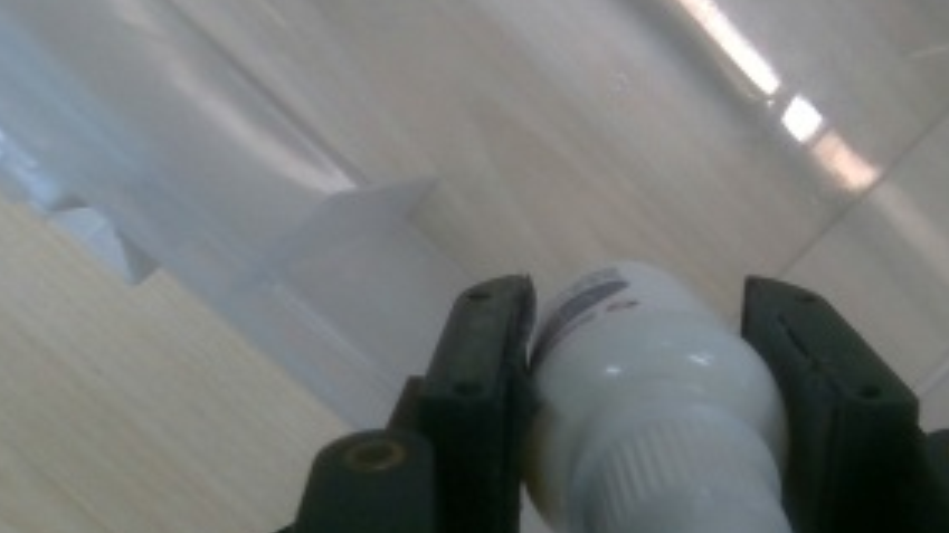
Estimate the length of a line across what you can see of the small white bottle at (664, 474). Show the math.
Actual size ≈ 2.9 cm
Edge pixels: (528, 474), (779, 474)
Size in the image = 779 - 528 = 251 px
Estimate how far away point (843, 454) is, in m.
0.075
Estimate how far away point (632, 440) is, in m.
0.074
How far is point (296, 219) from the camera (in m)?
0.215
